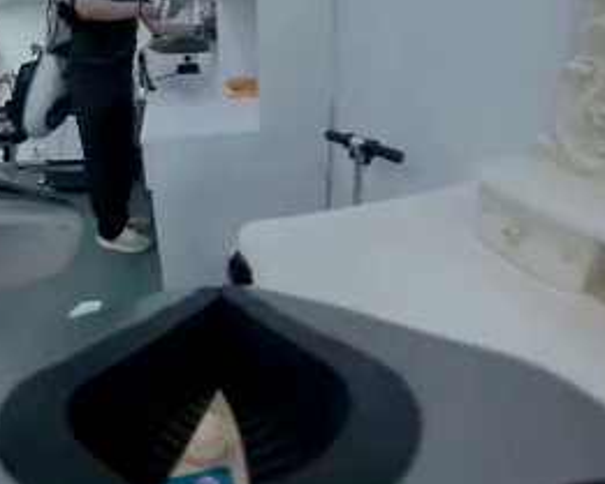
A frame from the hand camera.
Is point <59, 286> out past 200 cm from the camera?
no
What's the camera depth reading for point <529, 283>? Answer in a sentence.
Point <529, 283> has a depth from the camera of 40.8 cm.
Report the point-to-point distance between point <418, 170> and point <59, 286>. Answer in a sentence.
A string stretched from point <418, 170> to point <59, 286> would measure 150.9 cm.
